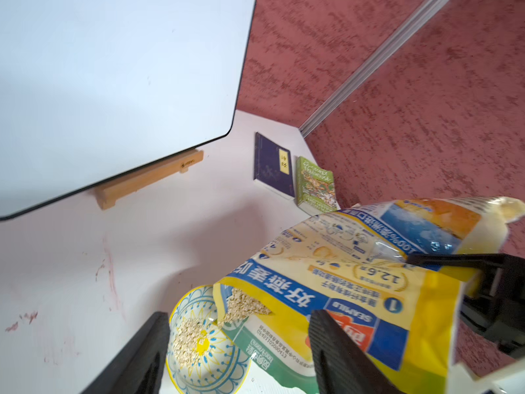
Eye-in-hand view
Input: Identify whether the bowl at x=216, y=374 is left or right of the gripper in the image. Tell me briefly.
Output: Left, I think.
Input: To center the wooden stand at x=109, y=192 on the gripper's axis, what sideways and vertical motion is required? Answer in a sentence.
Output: Move 16.8 cm left and 3.8 cm down.
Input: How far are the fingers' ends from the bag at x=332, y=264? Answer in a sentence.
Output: The fingertips are 15.7 cm from the bag.
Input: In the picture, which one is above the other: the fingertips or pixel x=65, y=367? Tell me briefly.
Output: The fingertips appear above pixel x=65, y=367 in the picture.
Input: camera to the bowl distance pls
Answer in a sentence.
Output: I'd say 28.8 cm.
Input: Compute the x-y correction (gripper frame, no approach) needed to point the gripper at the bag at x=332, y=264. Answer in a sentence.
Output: Go 9.3 cm right and 7.0 cm down.
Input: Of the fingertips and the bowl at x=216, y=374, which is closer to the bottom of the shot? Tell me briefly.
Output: The bowl at x=216, y=374 is nearer the bottom of the shot than the fingertips.
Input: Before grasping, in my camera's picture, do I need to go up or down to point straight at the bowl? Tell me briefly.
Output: Looks like down.
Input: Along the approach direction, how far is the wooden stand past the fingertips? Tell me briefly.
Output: 19.5 cm or so.
